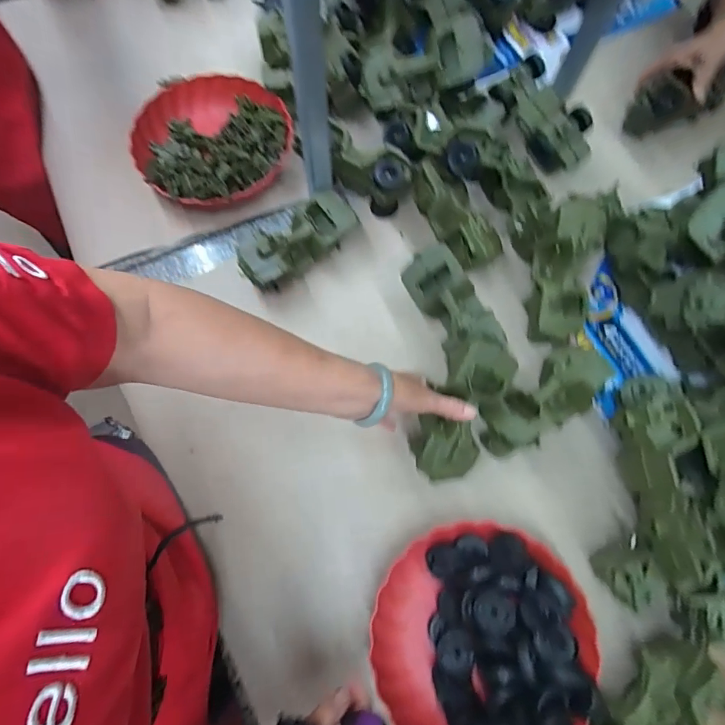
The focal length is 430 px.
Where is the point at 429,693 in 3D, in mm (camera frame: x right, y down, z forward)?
(76, 372, 480)

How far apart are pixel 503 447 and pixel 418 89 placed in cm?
54.1

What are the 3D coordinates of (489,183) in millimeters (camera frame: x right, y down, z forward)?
(192, -271, 646)

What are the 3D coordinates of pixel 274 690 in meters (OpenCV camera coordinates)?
(-0.100, 0.376, 0.489)

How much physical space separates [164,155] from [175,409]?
41.3cm

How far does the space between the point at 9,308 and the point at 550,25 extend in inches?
41.49

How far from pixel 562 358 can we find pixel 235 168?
0.536 meters

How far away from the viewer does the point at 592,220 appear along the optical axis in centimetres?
53.7

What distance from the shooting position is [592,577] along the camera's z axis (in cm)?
52.5

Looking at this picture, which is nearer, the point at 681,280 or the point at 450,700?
the point at 450,700

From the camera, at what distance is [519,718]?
1.454ft

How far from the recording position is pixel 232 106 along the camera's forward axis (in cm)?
71.4

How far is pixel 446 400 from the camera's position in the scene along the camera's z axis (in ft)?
1.497

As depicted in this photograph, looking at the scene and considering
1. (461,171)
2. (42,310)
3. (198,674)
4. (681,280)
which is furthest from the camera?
(461,171)

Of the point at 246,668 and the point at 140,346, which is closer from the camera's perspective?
the point at 140,346

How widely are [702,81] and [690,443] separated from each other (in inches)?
24.16

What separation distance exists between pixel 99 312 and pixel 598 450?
0.601 metres

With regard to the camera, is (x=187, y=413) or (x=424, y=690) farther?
(x=187, y=413)

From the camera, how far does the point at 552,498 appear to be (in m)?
0.580

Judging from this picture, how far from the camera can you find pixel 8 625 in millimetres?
156

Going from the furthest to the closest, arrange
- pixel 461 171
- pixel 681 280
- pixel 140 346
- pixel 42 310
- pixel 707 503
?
pixel 461 171 → pixel 681 280 → pixel 707 503 → pixel 140 346 → pixel 42 310

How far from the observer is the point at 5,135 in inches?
26.13

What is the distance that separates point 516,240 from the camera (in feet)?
2.072
